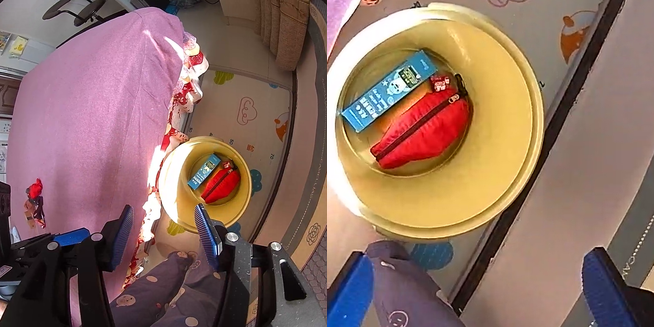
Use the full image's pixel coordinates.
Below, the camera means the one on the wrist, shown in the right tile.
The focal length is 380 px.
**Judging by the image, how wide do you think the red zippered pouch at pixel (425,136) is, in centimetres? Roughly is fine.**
10 centimetres

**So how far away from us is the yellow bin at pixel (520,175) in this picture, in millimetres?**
489 millimetres

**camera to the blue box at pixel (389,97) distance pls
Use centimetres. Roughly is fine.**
61 centimetres

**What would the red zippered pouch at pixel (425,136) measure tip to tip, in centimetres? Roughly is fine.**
20 centimetres

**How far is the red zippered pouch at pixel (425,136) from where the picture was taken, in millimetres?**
639 millimetres

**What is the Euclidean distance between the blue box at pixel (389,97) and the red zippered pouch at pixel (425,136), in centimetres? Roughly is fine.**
9 centimetres

